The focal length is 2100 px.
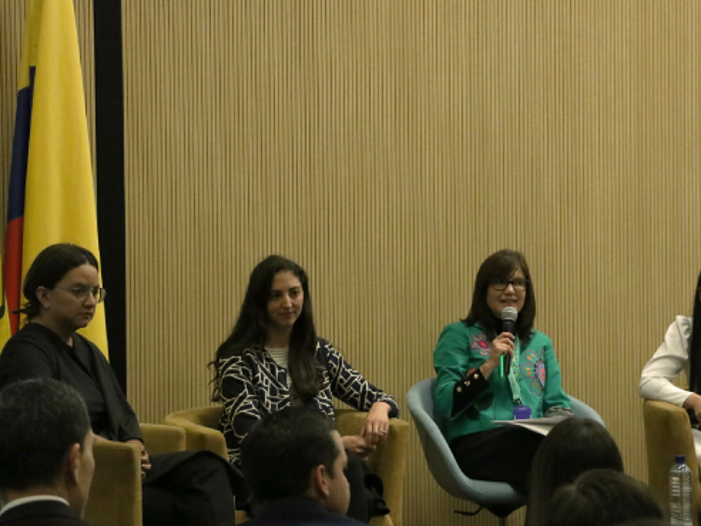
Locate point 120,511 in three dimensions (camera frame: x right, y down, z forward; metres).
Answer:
(-0.69, 0.74, 6.31)

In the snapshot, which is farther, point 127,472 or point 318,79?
point 318,79

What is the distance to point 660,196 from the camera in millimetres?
10184

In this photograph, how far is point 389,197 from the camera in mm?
9586

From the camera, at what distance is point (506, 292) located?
29.2 ft

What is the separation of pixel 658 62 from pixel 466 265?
1.45m

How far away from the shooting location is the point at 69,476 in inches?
148

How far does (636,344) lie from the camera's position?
401 inches

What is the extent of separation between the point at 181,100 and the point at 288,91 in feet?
1.68

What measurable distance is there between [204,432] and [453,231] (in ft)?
8.92

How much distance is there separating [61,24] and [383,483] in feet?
7.34

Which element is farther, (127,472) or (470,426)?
(470,426)

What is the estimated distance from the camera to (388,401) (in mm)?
8200

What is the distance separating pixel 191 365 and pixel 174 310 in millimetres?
258

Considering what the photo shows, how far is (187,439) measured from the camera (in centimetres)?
737

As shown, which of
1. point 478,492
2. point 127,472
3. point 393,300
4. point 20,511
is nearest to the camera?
point 20,511

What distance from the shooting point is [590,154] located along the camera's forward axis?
10.0m

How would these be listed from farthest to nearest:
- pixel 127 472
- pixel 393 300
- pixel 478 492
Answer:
pixel 393 300 → pixel 478 492 → pixel 127 472

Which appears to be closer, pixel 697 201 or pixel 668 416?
pixel 668 416

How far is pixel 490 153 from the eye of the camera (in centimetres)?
980

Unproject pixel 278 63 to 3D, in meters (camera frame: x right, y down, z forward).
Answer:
(-0.32, -0.89, 9.35)

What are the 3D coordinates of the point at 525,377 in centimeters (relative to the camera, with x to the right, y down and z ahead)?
(74, 48, 891)

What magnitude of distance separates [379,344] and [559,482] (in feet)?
16.5
